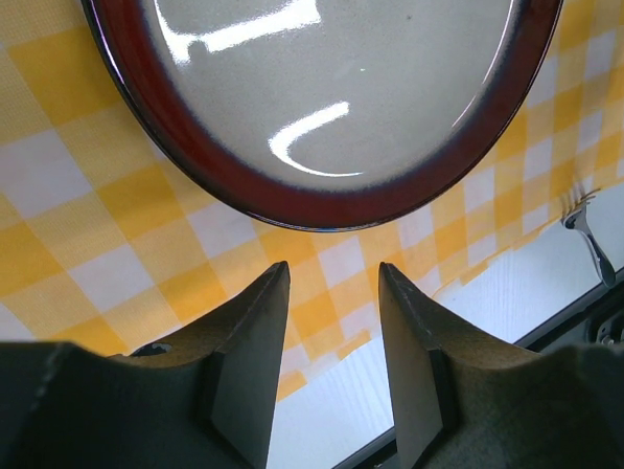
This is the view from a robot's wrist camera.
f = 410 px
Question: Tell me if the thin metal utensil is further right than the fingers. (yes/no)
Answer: yes

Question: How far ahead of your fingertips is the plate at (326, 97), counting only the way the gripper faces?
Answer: 7.1 centimetres

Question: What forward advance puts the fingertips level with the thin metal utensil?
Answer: 13.0 centimetres

